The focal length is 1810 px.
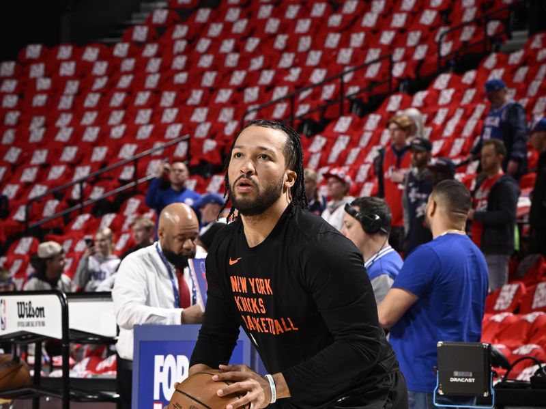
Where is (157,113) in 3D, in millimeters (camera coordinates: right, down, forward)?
(-2081, -1645, 32467)

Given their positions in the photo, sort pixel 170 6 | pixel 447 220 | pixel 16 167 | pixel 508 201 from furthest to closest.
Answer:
pixel 170 6
pixel 16 167
pixel 508 201
pixel 447 220

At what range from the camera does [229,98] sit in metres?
31.6

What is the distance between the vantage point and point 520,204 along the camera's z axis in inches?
697

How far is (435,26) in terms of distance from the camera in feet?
98.8

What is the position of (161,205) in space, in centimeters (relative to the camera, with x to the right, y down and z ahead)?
(-118, 1, 1910)

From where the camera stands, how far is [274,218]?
18.7 ft

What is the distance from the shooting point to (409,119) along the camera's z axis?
54.6ft

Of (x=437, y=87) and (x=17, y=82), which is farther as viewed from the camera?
(x=17, y=82)

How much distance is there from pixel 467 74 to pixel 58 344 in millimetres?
10797

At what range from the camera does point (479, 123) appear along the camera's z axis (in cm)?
2241

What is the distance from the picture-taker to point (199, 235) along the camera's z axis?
43.2 feet

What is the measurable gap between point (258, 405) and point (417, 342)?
3253 millimetres

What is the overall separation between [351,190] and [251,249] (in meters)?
15.9

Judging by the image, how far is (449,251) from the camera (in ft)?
27.7

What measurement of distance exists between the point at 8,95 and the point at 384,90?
9906 millimetres

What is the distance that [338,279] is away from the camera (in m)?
5.28

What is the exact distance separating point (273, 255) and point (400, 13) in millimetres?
25997

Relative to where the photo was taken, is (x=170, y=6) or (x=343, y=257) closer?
(x=343, y=257)

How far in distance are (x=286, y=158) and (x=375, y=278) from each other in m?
3.63

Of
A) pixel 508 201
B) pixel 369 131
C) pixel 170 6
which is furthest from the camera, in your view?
pixel 170 6

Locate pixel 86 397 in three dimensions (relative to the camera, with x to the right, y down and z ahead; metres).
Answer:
(-1.12, 1.16, 10.84)

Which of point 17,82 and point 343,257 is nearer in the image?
point 343,257
